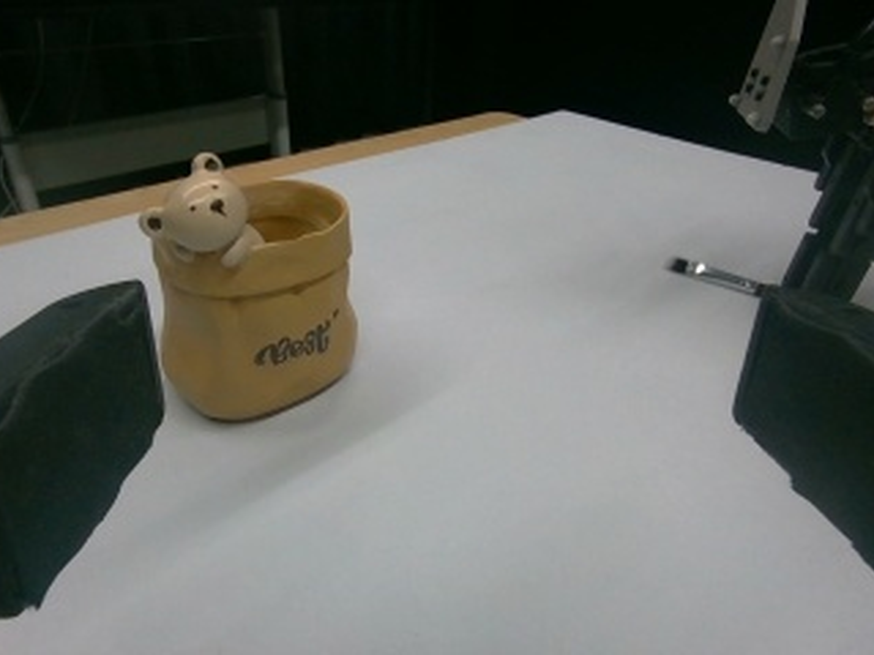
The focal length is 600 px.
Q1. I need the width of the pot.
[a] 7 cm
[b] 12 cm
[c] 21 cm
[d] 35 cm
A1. [a] 7 cm

